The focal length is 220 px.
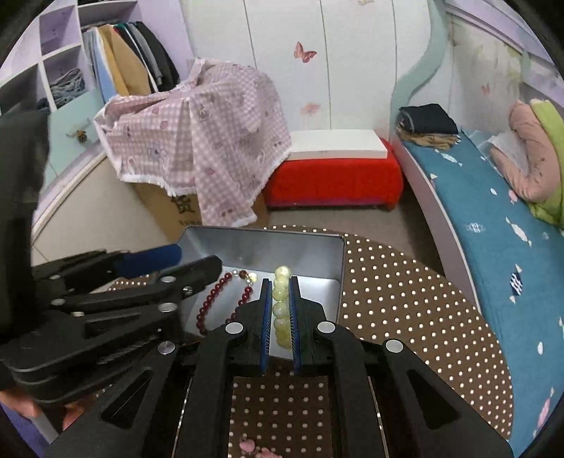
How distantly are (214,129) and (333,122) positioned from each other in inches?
34.29

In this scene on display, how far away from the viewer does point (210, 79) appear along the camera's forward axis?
0.86m

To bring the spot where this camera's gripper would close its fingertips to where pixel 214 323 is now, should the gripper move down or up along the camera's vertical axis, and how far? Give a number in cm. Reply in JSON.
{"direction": "down", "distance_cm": 5.0}

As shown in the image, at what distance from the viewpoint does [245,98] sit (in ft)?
2.59

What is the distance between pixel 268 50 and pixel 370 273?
1271 mm

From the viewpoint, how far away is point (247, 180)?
821 mm

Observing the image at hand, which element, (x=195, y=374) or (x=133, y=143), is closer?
(x=195, y=374)

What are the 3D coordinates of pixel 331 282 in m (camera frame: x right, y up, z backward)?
(0.052, -0.046, -0.204)

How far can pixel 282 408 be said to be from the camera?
0.441 feet

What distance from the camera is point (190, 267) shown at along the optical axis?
0.399 feet

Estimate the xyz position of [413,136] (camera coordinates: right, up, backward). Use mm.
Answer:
(710, 515, -897)

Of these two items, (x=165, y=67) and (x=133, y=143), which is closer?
(x=133, y=143)

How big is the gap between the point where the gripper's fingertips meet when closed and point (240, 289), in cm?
9.7

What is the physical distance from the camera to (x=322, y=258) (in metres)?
0.18

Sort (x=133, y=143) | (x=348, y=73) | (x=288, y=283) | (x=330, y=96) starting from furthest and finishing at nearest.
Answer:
(x=330, y=96), (x=348, y=73), (x=133, y=143), (x=288, y=283)

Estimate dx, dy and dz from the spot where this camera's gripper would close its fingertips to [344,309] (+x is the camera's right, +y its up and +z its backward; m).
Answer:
(0.060, -0.032, -0.057)

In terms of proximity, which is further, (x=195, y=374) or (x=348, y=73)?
(x=348, y=73)

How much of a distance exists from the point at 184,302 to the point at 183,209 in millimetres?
750

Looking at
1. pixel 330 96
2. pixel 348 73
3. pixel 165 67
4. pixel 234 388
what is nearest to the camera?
pixel 234 388

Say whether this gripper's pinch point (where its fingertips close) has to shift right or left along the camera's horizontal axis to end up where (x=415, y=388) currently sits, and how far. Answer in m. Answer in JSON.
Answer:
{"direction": "right", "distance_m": 0.044}

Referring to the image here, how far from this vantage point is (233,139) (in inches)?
28.23

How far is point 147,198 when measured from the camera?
83.8 centimetres

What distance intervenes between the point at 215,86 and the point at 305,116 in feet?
2.41

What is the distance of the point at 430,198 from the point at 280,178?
2.456ft

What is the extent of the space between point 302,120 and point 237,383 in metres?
1.35

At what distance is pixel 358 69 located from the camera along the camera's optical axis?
90.4 cm

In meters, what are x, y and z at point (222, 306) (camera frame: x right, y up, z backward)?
(-0.055, -0.072, -0.205)
